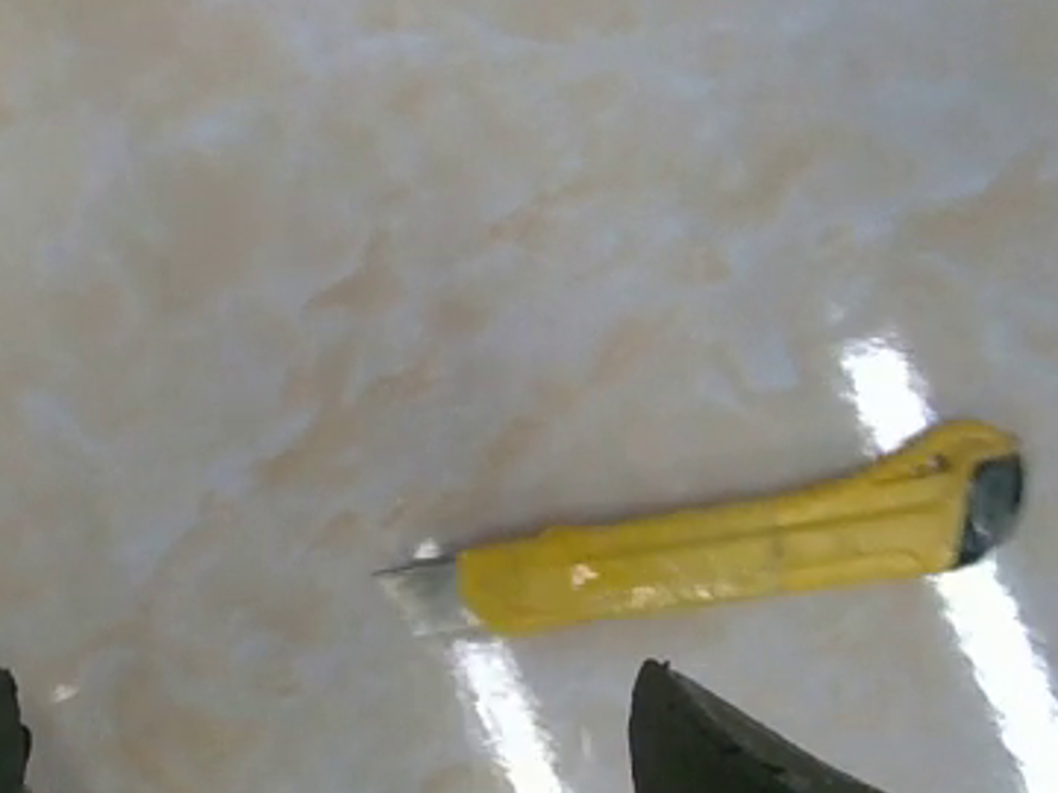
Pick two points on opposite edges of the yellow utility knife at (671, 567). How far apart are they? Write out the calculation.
Real size: about 14.2 cm
Edges: (422, 633), (1019, 477)
Size in pixels = sqrt((1019 - 422)^2 + (633 - 477)^2) = 617 px
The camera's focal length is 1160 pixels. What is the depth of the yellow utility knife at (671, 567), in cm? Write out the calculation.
Depth = focal length * real size / size in pixels = 1160 * 14.2 / 617 = 26.7 cm
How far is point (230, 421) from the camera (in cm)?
30.5
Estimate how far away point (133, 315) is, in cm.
30.9
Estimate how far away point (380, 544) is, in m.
0.30
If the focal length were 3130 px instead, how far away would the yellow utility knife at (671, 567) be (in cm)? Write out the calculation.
Depth = focal length * real size / size in pixels = 3130 * 14.2 / 617 = 72.0 cm
